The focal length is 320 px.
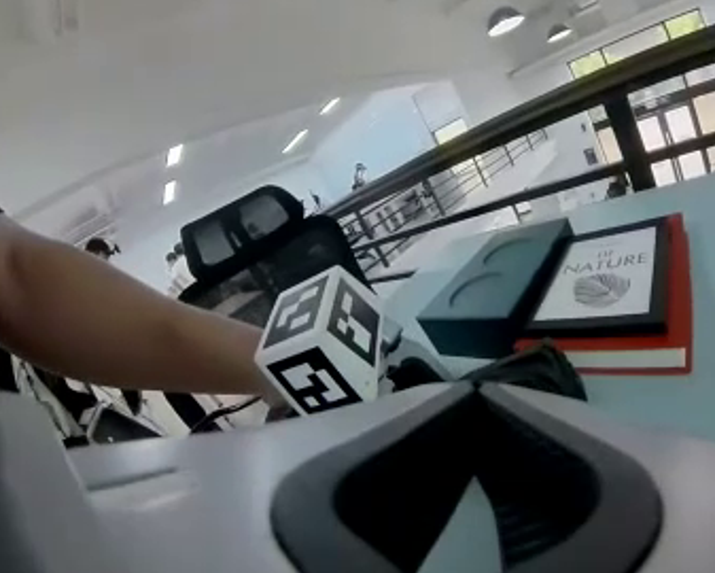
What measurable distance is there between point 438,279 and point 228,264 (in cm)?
56.5

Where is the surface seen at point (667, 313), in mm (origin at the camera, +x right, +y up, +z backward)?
(248, -35, -183)

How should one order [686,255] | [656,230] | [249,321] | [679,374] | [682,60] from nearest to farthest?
[679,374] < [686,255] < [656,230] < [682,60] < [249,321]

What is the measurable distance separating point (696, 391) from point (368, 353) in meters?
0.264

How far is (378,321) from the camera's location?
0.273 meters

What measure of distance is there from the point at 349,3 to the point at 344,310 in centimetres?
498.6

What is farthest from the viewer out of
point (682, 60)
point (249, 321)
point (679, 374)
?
point (249, 321)

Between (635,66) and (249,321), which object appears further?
(249,321)

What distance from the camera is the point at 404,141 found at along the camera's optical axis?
5547mm

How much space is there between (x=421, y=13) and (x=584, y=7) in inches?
129.49

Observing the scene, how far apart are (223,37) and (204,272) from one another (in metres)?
3.571

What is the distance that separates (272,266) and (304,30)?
12.967ft

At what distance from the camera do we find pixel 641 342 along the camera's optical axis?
0.640 feet

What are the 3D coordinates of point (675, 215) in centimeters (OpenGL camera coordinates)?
(39.2, 7.7, -26.1)

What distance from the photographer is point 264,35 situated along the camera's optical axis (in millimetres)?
3227

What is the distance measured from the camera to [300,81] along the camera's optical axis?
12.102ft

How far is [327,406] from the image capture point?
0.237 meters

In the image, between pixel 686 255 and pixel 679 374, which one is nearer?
pixel 679 374

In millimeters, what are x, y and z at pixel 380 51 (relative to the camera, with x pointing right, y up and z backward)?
(114, 3398, -4014)

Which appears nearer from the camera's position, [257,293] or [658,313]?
[658,313]

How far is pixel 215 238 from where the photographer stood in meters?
0.887

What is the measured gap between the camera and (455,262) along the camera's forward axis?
2.446 feet

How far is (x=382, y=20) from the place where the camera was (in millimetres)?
3811
